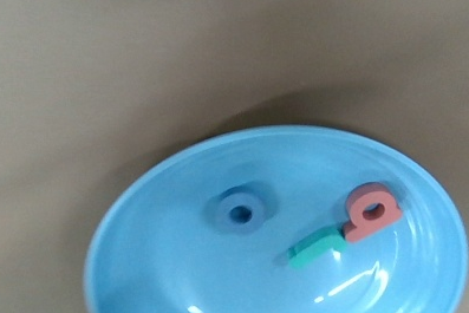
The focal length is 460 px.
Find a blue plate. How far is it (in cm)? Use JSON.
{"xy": [197, 301], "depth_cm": 26.2}
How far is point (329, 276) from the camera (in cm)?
26.0
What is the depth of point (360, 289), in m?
0.27
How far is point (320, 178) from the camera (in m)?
0.23
